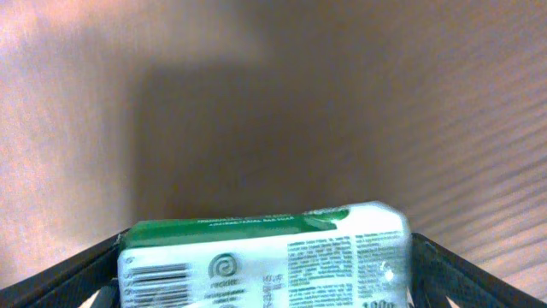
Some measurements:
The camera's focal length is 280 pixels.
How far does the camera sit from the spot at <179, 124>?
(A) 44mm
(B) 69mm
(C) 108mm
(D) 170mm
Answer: C
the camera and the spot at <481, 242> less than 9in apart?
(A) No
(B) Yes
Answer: B
